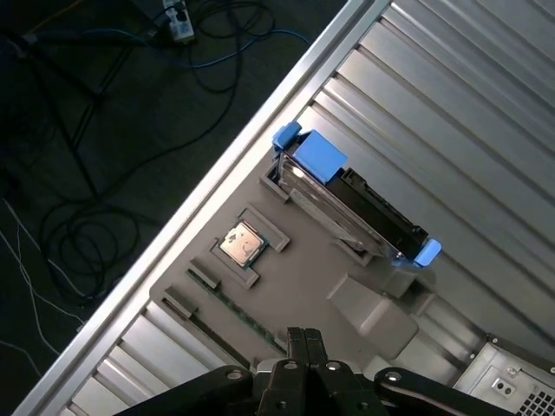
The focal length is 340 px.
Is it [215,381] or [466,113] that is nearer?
[215,381]

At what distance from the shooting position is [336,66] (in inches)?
14.29

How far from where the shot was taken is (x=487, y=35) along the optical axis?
0.368 metres

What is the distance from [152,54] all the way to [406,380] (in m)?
1.327

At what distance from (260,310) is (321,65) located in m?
0.263

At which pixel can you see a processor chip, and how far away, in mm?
(241, 243), 334 mm

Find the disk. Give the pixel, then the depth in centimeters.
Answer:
[351,195], 20.2 centimeters

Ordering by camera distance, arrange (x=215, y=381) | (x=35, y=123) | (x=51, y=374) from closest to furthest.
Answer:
1. (x=215, y=381)
2. (x=51, y=374)
3. (x=35, y=123)

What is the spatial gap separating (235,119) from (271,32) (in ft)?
1.096

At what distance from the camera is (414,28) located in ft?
1.202

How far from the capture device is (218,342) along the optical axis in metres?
0.333

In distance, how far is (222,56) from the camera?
1.194 m

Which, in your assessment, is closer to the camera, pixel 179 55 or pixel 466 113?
pixel 466 113

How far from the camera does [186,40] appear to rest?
1185mm

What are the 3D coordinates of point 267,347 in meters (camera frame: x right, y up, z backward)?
(-0.010, -0.135, -0.340)

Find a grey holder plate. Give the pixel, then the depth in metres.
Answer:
(303, 271), 0.345 metres

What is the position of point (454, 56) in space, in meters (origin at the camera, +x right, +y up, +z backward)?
(0.191, 0.167, -0.365)

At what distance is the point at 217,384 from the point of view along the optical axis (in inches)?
4.01

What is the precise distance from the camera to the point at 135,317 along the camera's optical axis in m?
0.349

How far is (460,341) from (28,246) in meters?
1.333
